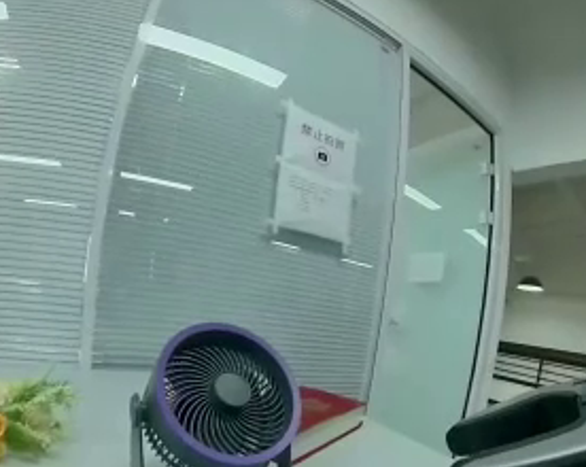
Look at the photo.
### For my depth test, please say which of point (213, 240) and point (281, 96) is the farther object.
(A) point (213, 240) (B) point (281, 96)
B

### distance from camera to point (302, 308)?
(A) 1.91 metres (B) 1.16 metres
B

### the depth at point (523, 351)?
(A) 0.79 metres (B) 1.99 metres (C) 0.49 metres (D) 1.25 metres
B

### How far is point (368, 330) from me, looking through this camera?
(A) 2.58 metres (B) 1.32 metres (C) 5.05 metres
B

